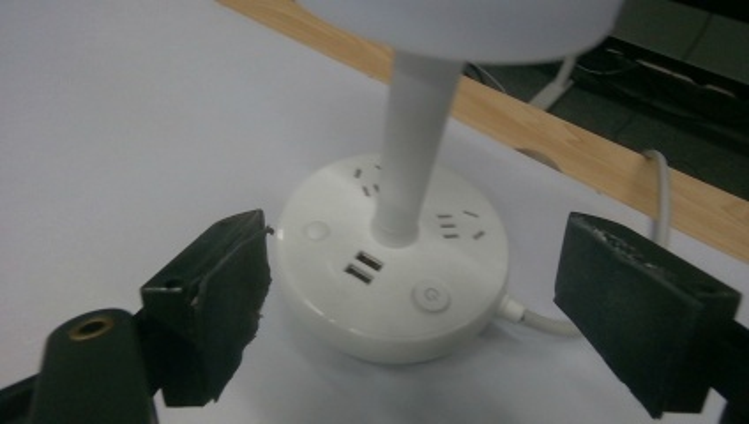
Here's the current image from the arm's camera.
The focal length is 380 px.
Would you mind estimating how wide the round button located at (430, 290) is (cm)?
1.6 centimetres.

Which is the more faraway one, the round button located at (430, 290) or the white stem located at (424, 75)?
The round button.

